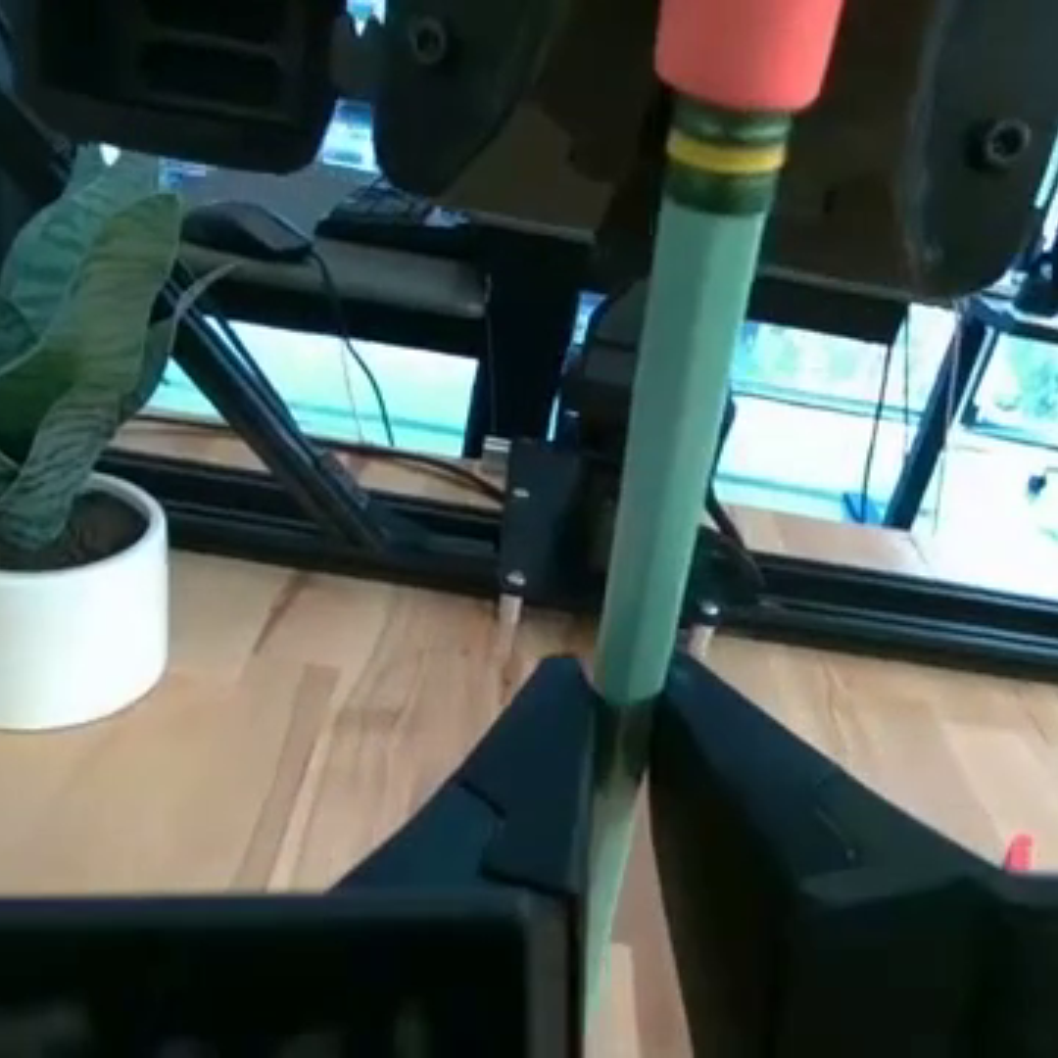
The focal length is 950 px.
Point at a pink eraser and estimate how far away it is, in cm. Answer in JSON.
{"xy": [742, 48], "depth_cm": 6.2}
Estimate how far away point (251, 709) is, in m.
0.419
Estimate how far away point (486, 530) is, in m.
0.568
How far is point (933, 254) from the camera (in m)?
0.117
